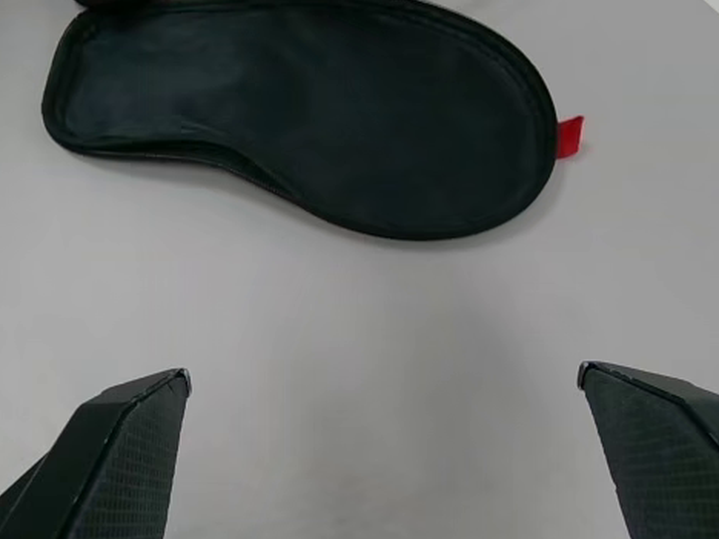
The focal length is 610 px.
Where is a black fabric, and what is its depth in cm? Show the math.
Position in the image: (438, 128)
Edges: (70, 26), (554, 162)
Size in pixels = √((554 - 70)² + (162 - 26)²) = 503 px
Real size ≈ 26.8 cm
Distance from the camera = focal length · real size / size in pixels = 610 · 26.8 / 503 = 32.5 cm
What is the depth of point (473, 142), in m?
0.324
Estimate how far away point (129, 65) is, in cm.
31.0
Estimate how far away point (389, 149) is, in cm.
31.2
